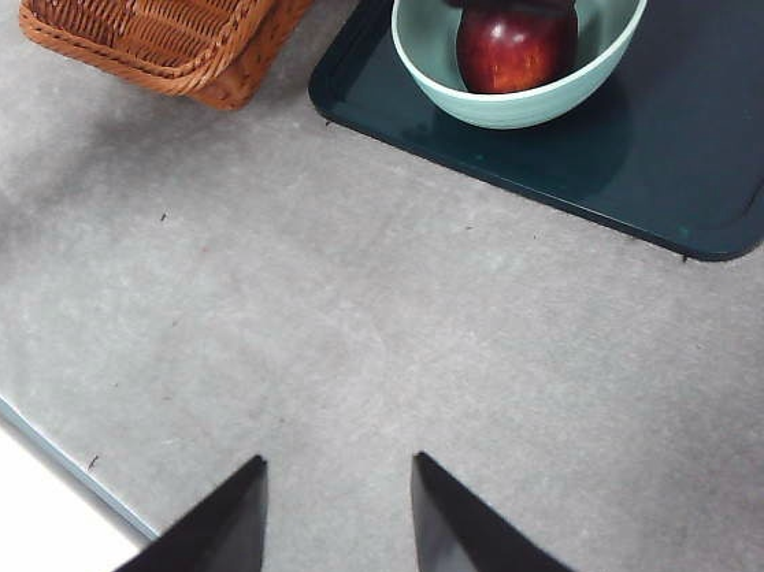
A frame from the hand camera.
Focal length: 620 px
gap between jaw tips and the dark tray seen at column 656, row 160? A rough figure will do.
The fingertips are 27cm from the dark tray seen at column 656, row 160.
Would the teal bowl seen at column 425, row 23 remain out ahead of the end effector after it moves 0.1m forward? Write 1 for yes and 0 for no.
1
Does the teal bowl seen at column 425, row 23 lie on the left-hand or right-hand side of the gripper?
That's right.
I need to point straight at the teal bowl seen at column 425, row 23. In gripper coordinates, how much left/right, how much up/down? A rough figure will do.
The alignment correction needed for the teal bowl seen at column 425, row 23 in the gripper frame is 5cm right and 10cm up.
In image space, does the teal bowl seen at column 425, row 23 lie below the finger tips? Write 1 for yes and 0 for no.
0.
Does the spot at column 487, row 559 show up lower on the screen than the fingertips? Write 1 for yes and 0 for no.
1.
